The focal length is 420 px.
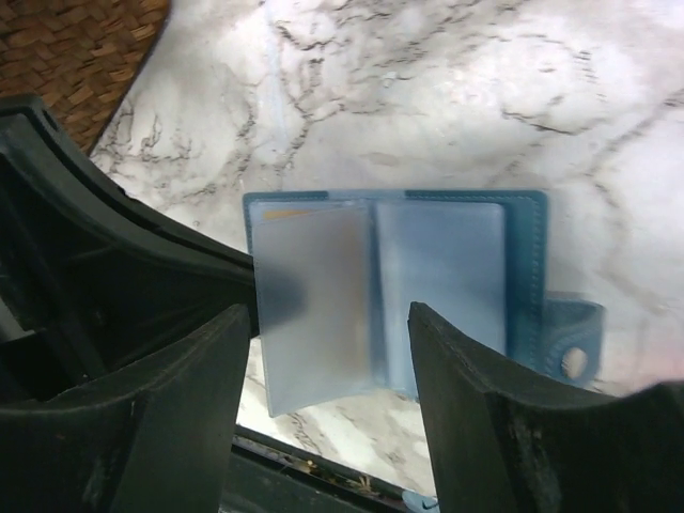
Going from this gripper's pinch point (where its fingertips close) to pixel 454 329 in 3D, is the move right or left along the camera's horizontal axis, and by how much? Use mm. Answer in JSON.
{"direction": "right", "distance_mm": 36}

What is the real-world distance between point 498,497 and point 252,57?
210 millimetres

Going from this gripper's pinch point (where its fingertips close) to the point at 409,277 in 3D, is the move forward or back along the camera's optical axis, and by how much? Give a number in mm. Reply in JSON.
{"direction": "forward", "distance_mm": 32}

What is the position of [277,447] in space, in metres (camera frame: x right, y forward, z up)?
(-0.048, 0.295, -0.133)

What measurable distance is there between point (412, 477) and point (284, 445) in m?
0.10

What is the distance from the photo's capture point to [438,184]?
0.18 m

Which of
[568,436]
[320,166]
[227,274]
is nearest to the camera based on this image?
[568,436]

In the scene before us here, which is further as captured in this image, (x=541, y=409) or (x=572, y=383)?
(x=572, y=383)

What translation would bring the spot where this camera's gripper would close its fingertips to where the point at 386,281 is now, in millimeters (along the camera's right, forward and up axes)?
(25, 40, 9)

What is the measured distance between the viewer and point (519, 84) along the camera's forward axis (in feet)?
0.49

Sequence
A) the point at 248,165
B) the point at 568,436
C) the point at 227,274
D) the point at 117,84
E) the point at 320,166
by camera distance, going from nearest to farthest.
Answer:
the point at 568,436 → the point at 227,274 → the point at 320,166 → the point at 248,165 → the point at 117,84

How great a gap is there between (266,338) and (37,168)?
0.10 m

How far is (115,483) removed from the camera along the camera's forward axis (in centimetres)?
6.2

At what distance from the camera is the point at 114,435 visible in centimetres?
6.1

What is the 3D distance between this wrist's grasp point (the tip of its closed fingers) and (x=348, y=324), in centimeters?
4.8

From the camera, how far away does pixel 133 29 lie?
22.1 cm

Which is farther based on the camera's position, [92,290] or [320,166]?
[320,166]

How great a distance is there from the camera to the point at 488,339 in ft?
0.54

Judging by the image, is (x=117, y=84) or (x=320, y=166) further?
(x=117, y=84)

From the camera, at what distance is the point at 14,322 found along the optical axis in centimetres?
10.7

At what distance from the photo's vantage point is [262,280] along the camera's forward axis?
0.16 m

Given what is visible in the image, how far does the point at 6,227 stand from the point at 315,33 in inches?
5.66

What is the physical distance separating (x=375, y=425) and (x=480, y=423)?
17.5 cm

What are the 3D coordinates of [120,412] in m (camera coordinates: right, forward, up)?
(-0.034, 0.063, -0.023)

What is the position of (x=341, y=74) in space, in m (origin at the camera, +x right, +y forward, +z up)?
(-0.002, 0.186, 0.082)

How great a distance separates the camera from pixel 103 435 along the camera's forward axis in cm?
5.8

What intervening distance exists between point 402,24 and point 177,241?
12.2cm
